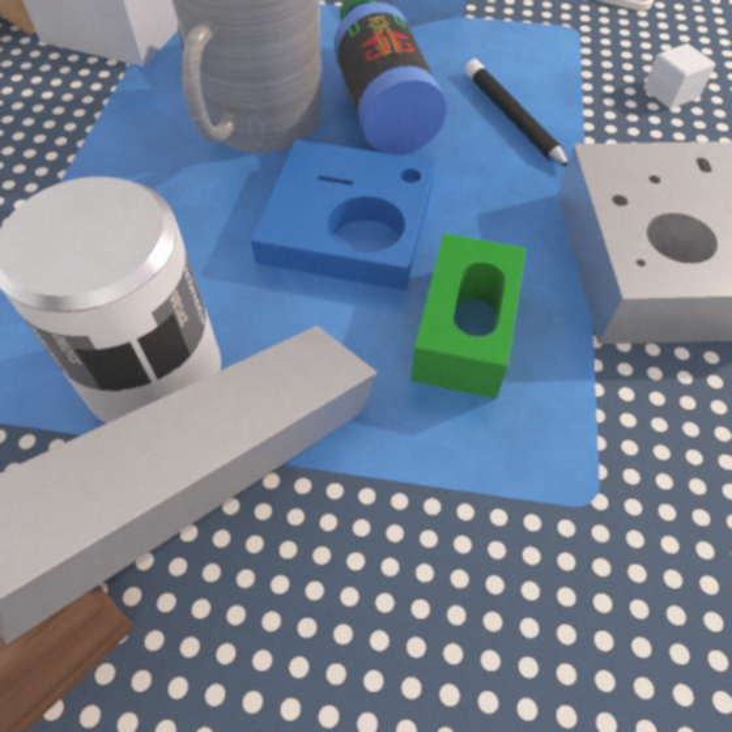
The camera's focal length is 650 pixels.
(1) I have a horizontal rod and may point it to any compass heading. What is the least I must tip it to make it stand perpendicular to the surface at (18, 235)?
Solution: 90 deg
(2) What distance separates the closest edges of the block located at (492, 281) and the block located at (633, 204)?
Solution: 0.041 meters
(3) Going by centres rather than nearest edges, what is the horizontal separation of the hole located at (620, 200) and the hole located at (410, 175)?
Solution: 0.125 meters
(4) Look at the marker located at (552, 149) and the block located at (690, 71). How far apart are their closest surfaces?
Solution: 0.104 meters
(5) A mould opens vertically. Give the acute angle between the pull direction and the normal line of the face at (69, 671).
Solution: 90 deg
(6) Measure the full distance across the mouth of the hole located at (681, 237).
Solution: 0.038 meters
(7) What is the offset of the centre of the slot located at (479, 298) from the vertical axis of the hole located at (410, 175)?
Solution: 0.113 meters
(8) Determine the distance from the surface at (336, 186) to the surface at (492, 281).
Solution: 0.118 meters
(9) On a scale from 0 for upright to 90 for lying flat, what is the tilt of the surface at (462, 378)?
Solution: 0 deg
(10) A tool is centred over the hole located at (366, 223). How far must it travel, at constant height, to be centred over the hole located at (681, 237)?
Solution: 0.177 meters
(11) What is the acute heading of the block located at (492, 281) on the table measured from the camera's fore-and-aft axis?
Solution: 13 deg
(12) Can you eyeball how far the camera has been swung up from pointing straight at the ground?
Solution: 33 deg
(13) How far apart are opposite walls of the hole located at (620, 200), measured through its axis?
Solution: 0.009 meters
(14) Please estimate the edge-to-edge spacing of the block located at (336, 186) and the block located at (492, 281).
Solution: 0.015 meters
